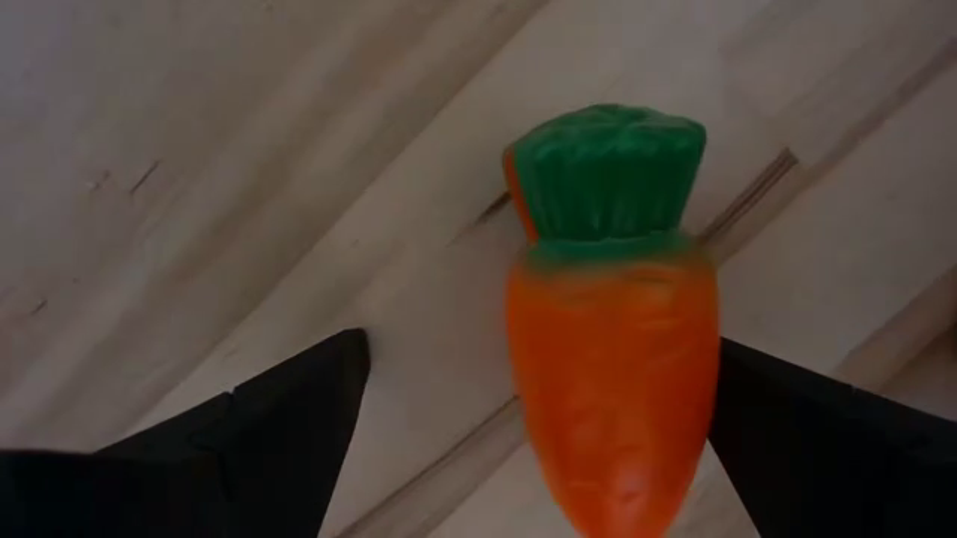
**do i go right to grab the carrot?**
yes

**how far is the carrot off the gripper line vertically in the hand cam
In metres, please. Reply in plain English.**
Shift 0.028 m up to line up.

